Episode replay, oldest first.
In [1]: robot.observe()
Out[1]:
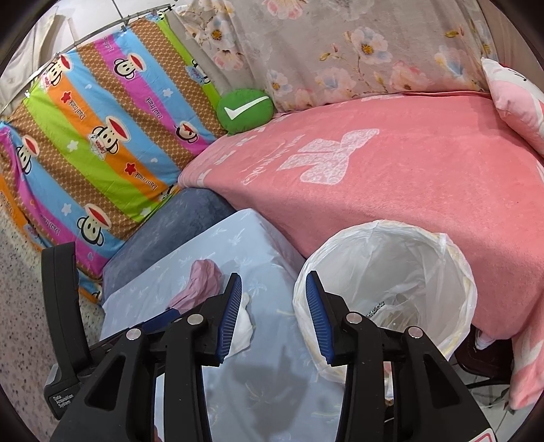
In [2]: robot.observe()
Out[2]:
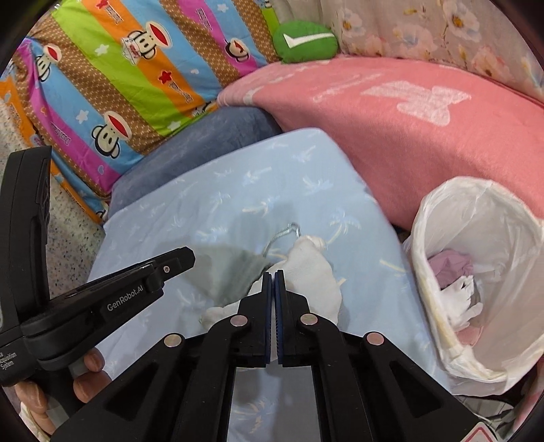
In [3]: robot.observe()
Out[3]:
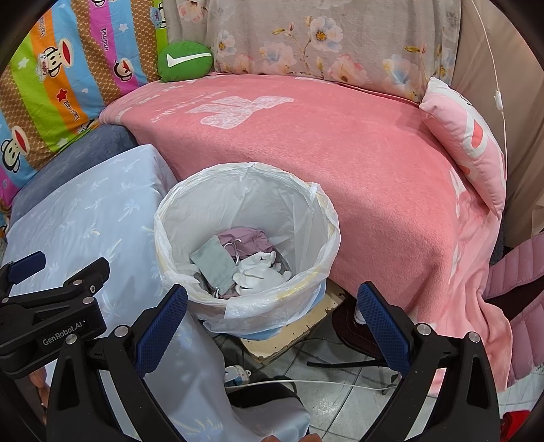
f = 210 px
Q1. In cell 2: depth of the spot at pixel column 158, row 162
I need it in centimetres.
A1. approximately 69.0 centimeters

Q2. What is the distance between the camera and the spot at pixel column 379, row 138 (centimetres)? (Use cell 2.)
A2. approximately 32.1 centimeters

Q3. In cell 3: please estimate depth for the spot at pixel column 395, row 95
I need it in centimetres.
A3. approximately 60.5 centimeters

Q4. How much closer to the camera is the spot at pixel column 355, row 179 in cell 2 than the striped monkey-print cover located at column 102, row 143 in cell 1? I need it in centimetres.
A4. 43.8 centimeters

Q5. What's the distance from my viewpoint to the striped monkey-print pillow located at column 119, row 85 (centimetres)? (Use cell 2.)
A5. approximately 54.8 centimeters

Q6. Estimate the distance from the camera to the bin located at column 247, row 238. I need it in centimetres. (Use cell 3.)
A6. approximately 41.2 centimeters

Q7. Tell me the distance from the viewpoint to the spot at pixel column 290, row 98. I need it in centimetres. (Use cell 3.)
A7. approximately 53.6 centimeters

